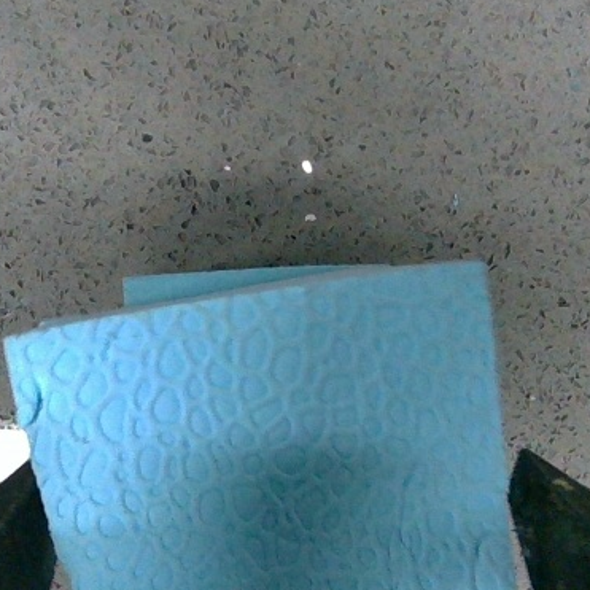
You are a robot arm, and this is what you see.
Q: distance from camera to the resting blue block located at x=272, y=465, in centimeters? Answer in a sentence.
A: It's 7.8 cm away.
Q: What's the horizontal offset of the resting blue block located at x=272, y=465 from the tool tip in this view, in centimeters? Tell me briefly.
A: 0.3 cm left.
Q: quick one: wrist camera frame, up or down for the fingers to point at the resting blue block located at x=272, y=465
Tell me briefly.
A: Up, in the camera frame.
